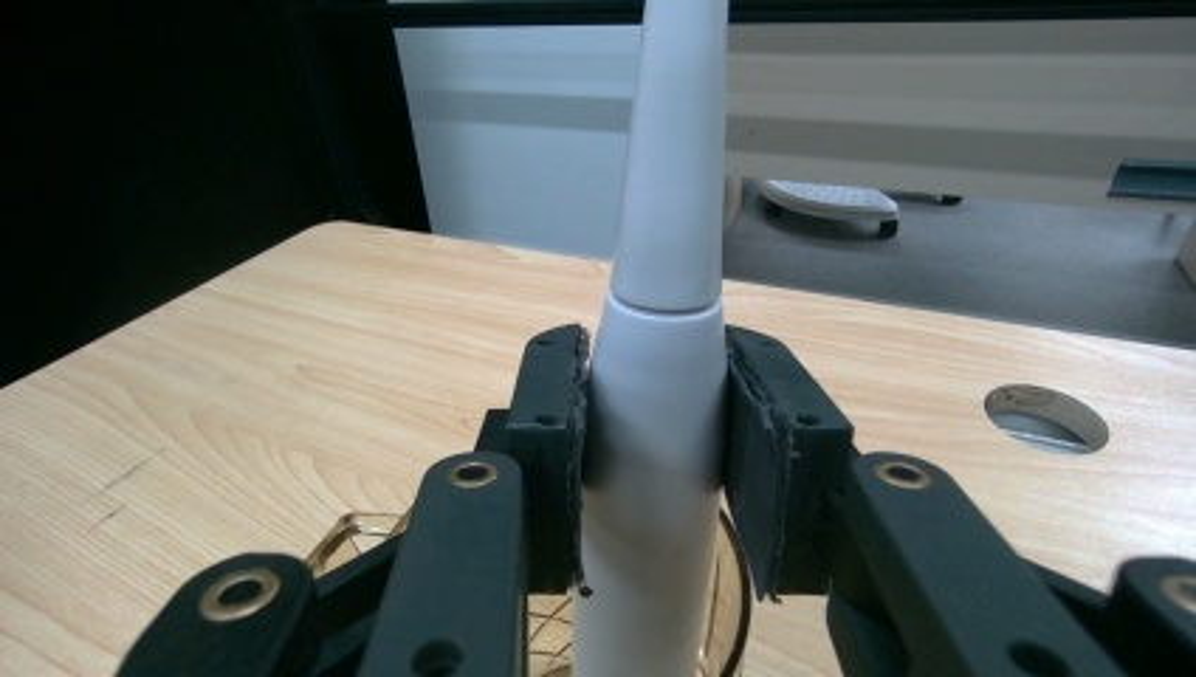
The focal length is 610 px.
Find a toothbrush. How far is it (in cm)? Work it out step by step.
Pixel: (658, 368)
Edge pixels: (599, 335), (723, 342)
Size in the image = sqrt((723 - 599)^2 + (342 - 335)^2) = 124 px
Actual size: about 1.8 cm
Distance from the camera = focal length * actual size / size in the image = 610 * 1.8 / 124 = 8.9 cm
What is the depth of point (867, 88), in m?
1.112
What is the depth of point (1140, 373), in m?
0.308
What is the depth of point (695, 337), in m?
0.087
